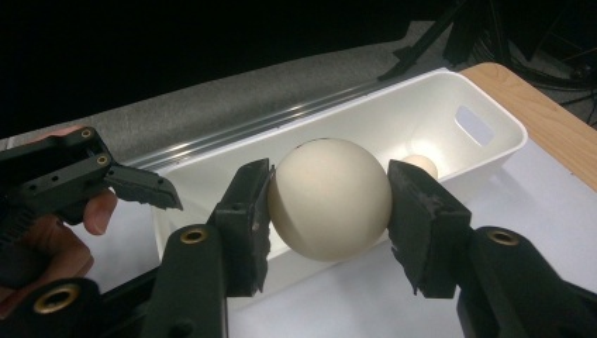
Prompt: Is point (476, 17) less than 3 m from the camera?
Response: yes

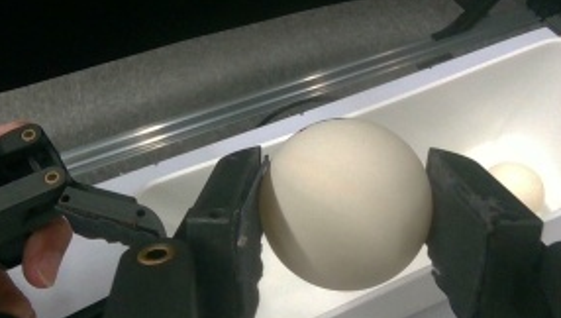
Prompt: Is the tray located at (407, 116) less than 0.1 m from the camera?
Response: no

